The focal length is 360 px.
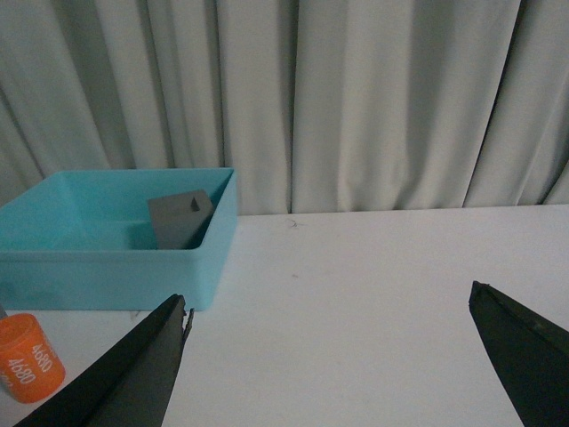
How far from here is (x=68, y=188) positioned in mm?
616

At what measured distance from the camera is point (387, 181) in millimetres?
632

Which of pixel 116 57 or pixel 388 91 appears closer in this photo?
pixel 116 57

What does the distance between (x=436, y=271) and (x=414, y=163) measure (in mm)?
200

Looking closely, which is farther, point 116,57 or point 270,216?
point 270,216

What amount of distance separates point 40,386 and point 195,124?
39.0cm

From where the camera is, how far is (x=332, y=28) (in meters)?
0.47

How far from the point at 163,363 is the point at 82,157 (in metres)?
0.62

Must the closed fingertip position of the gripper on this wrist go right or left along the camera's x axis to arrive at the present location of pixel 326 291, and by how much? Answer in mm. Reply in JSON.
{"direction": "right", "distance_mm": 49}

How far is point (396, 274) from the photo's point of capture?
1.674ft

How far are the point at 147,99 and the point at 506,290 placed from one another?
23.09 inches

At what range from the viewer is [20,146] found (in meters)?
0.58

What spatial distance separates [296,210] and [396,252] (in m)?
0.20

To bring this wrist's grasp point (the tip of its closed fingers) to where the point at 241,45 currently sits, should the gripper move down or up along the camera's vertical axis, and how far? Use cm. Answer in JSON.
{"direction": "up", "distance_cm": 26.3}

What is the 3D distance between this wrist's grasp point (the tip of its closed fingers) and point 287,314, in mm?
363

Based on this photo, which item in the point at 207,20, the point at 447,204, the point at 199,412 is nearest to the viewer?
the point at 199,412

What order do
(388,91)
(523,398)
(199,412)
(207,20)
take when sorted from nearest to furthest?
(523,398), (199,412), (207,20), (388,91)

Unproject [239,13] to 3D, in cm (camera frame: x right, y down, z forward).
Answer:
(-6.1, -27.2, 46.9)

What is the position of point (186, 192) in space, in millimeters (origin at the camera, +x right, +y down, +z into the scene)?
(-157, -40, 562)

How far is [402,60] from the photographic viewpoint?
1.697 ft

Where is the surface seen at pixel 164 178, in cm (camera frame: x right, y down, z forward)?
(-20.4, -6.7, 60.1)

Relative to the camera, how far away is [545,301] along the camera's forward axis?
45.6 centimetres

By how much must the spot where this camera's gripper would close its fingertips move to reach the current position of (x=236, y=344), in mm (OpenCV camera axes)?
(-65, 125, 310)

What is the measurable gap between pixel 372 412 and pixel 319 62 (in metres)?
0.44

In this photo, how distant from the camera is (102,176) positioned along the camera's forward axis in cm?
60.5

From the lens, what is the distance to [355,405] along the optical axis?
1.134ft

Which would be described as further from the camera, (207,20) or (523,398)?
(207,20)
